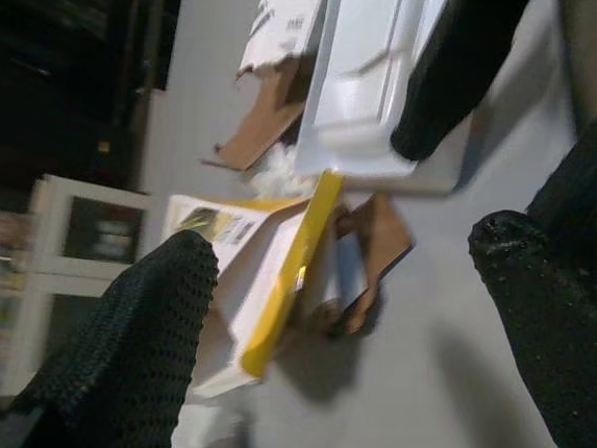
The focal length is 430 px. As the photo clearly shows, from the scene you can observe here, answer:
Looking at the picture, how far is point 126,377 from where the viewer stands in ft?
0.208

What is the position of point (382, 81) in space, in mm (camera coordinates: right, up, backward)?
(37, 62, -182)

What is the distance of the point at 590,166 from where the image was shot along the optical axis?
0.276ft

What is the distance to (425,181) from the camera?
0.597 feet

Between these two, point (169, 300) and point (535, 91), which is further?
point (535, 91)

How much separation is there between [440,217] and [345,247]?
5.9 cm

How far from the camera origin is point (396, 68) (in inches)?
7.02

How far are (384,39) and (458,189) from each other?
7.4 cm

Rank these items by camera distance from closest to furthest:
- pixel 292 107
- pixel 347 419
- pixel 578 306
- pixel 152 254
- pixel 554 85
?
1. pixel 578 306
2. pixel 152 254
3. pixel 554 85
4. pixel 347 419
5. pixel 292 107

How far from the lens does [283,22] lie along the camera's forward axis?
0.897ft

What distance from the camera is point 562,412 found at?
0.221 feet

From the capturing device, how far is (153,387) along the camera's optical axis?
0.229 ft

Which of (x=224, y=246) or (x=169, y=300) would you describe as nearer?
(x=169, y=300)

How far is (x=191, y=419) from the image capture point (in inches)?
11.63

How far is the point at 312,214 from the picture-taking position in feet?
0.648

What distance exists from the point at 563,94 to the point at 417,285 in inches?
3.59

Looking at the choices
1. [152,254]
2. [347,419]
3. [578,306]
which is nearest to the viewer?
[578,306]

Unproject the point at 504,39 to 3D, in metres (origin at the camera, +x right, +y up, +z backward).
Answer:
(0.074, 0.066, -0.146)

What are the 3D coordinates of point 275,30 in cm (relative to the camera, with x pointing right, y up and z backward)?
(-1.5, 12.8, -27.7)

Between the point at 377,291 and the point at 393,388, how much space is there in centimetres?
4.3

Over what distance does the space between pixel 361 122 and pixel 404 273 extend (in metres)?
0.071

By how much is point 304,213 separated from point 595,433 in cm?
16.4

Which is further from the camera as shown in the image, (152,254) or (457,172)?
(457,172)
